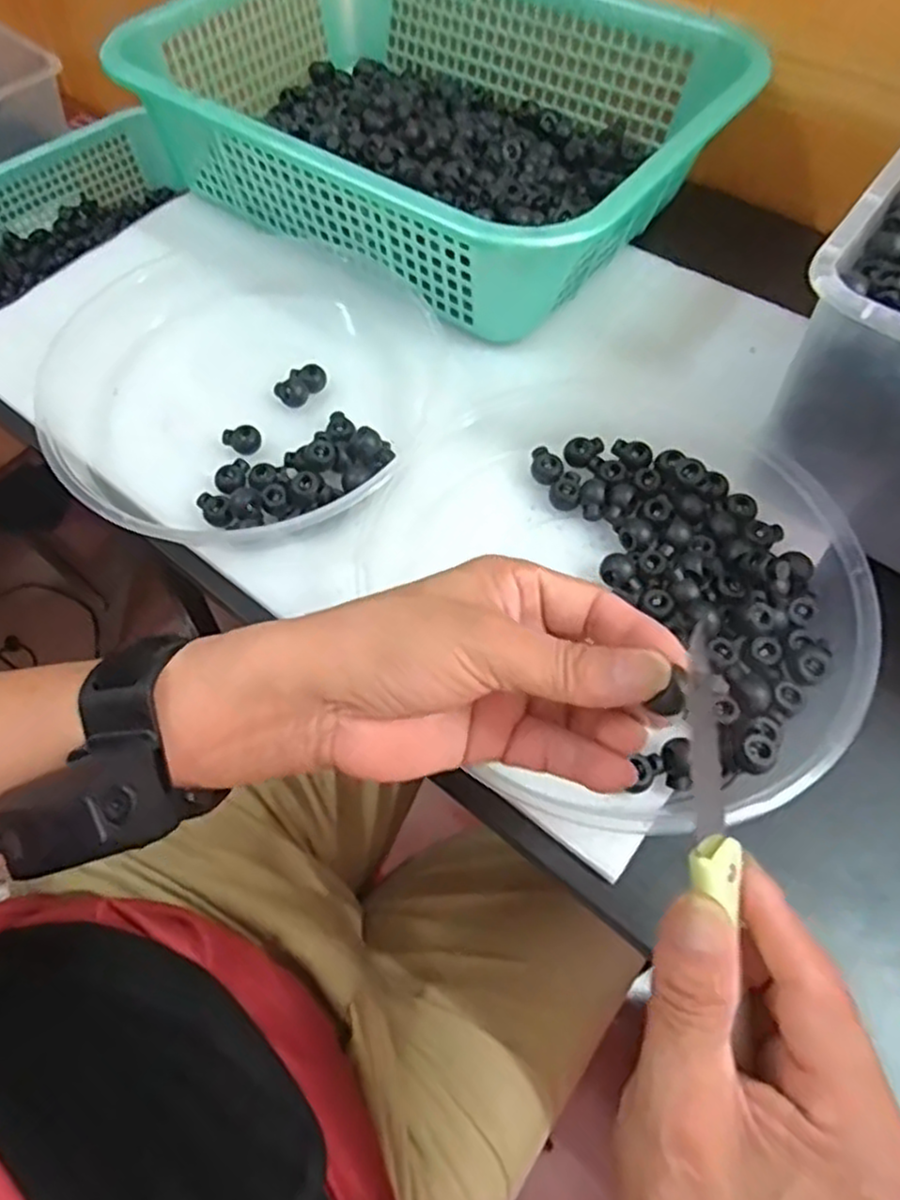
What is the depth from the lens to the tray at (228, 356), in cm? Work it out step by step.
Opposite edges: (36, 382), (438, 382)
True size across the view ≈ 24.7 cm
Size in pixels = 438 - 36 = 402 px
Focal length ≈ 730 px
Depth = focal length × true size / size in pixels = 730 × 24.7 / 402 = 44.9 cm
